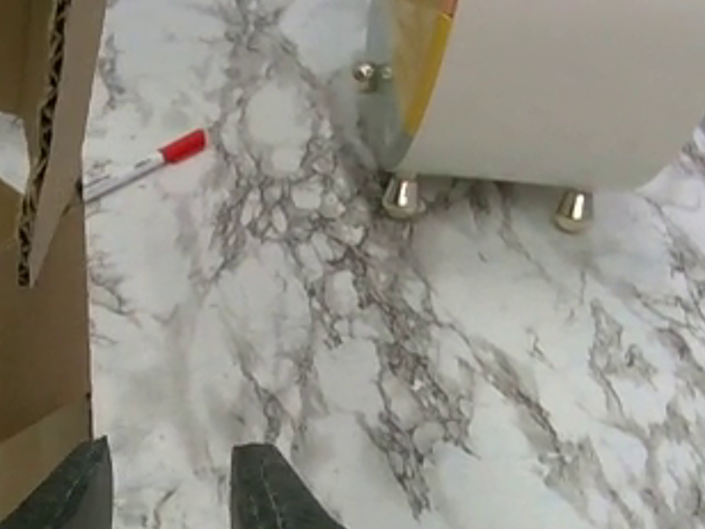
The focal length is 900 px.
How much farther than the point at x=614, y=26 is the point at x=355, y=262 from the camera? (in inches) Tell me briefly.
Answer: Estimated 4 in.
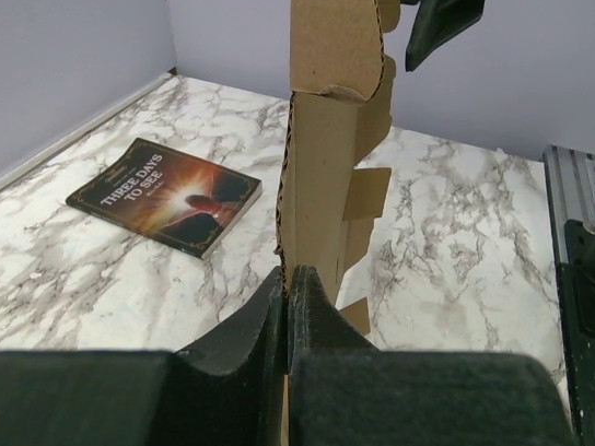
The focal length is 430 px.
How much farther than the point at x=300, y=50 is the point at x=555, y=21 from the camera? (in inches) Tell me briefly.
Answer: Estimated 20 in.
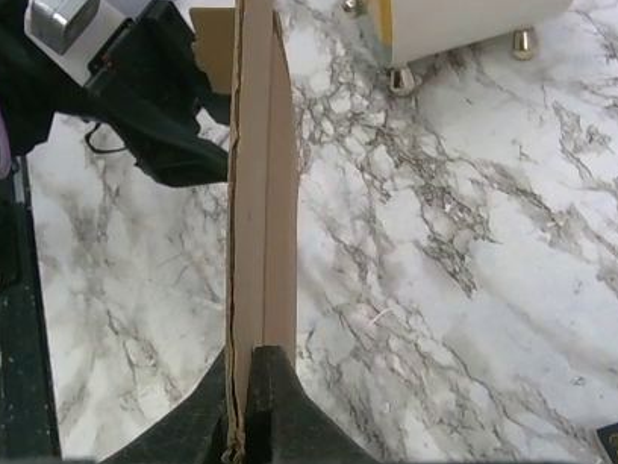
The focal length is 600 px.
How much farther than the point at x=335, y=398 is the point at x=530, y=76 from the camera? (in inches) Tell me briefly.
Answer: Estimated 5 in.
